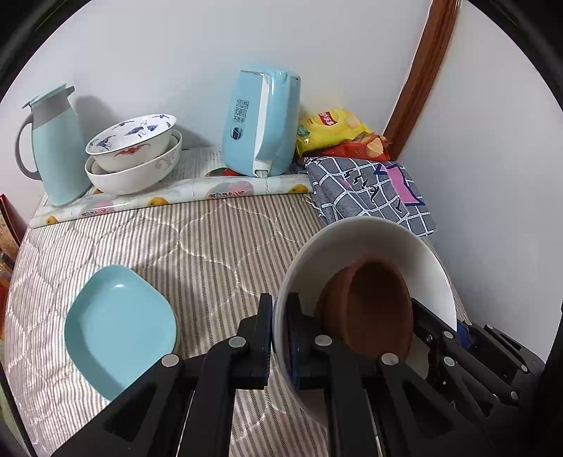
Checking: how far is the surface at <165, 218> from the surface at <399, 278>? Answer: around 324 millimetres
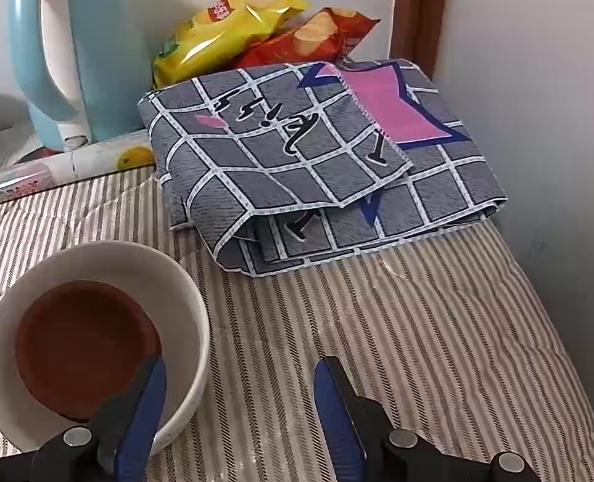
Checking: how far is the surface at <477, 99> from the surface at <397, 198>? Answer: around 264 millimetres
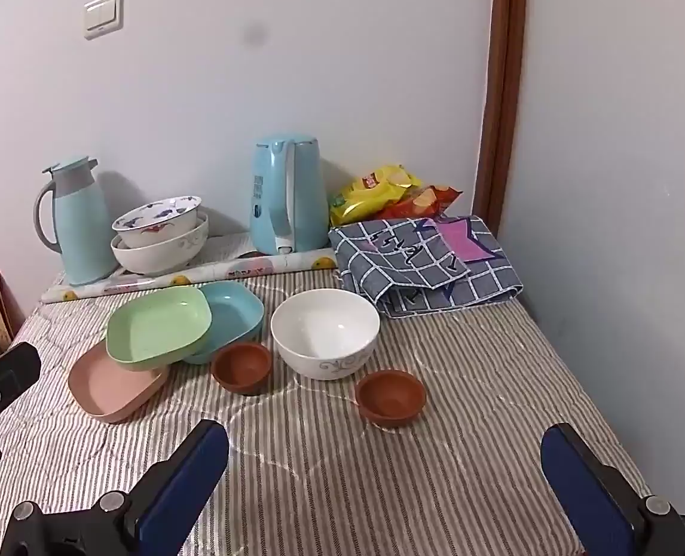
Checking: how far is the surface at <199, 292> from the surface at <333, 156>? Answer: around 405 millimetres
